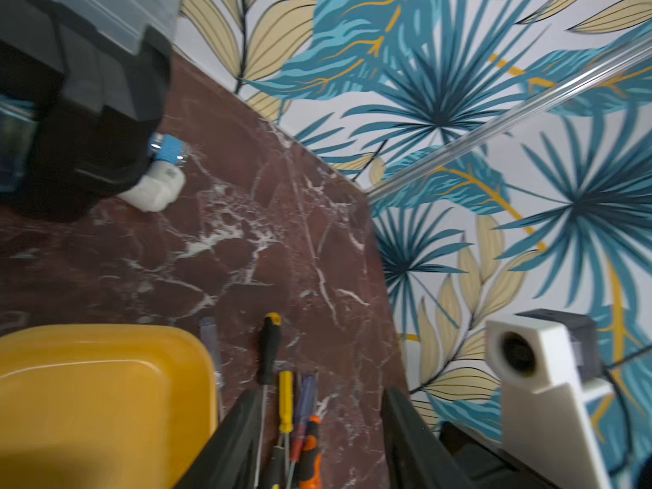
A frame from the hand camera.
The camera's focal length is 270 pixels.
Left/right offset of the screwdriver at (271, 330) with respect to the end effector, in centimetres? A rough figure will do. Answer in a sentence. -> The left/right gap between the gripper fingers and the screwdriver at (271, 330) measures 7 cm to the left.
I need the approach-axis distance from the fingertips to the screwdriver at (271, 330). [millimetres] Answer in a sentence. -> The remaining forward travel before the fingers are even with the screwdriver at (271, 330) is 223 mm.
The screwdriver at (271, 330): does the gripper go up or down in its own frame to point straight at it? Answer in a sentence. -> To aim directly at the screwdriver at (271, 330), the end effector must shift, in its own frame, down.
